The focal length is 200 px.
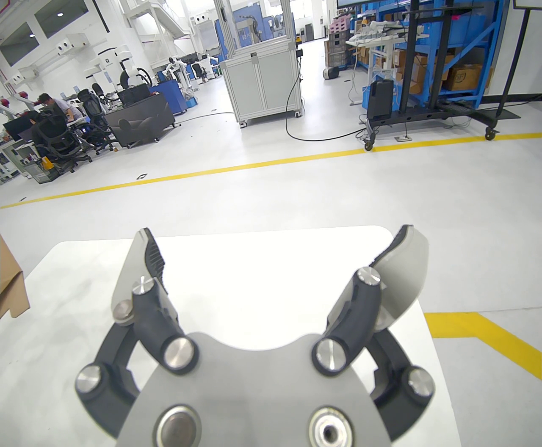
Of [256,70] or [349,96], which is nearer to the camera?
[256,70]

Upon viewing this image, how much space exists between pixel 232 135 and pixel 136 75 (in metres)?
1.27

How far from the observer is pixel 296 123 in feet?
8.72

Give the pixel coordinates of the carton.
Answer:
(9, 280)

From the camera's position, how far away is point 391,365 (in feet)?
0.23

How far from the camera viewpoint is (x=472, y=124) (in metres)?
1.71

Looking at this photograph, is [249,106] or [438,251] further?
[249,106]

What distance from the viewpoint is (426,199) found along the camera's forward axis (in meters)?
1.22

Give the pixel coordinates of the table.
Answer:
(254, 262)

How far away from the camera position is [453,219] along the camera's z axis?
106.4 cm

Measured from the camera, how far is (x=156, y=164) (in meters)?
2.62

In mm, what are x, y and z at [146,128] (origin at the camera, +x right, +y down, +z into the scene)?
(-1466, -1065, 2484)

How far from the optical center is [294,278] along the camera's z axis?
1.254 ft

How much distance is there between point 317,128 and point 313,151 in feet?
1.93

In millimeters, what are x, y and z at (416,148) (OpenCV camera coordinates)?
(1286, -550, 1629)

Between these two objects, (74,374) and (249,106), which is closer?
(74,374)

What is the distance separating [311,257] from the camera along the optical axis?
406 mm

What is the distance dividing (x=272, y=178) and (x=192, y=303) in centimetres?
148.4

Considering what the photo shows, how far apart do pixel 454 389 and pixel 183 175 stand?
243.9cm
